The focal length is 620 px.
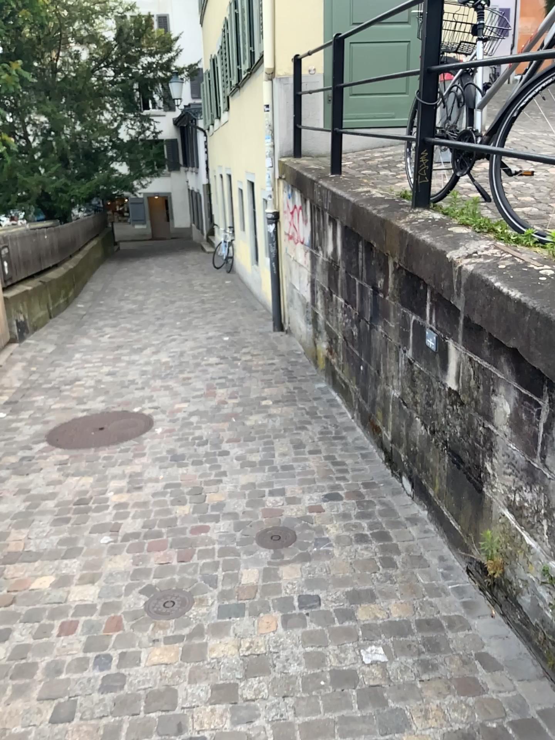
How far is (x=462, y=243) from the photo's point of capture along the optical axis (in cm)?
242

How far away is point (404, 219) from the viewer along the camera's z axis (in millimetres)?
2848

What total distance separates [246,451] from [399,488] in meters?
1.05

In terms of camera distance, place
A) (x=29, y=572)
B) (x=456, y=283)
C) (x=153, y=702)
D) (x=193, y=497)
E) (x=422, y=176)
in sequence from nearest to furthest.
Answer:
(x=153, y=702) → (x=456, y=283) → (x=29, y=572) → (x=422, y=176) → (x=193, y=497)

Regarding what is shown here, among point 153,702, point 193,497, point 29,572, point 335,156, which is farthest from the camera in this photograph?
point 335,156

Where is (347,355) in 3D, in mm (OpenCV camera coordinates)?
(496, -44, 4352)

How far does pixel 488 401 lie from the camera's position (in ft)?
7.27

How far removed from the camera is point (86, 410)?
4.80 meters

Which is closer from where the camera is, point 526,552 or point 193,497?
point 526,552

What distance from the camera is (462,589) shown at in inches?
93.9

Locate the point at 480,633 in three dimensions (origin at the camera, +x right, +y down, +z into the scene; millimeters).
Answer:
(704, 938, 2145)

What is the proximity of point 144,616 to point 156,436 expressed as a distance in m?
1.94

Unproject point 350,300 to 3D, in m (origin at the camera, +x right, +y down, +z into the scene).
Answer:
(0.49, -0.40, 4.10)

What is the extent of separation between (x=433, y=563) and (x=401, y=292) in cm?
129

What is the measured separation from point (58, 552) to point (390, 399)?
72.7 inches

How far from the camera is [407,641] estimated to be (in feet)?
6.95

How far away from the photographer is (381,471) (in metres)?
3.48

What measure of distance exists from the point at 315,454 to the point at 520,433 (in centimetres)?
189

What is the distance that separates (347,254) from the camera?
4113mm

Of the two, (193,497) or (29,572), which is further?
(193,497)

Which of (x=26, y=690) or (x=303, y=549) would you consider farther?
(x=303, y=549)

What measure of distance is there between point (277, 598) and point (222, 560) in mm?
375

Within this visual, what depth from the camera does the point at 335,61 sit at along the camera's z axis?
4.44m
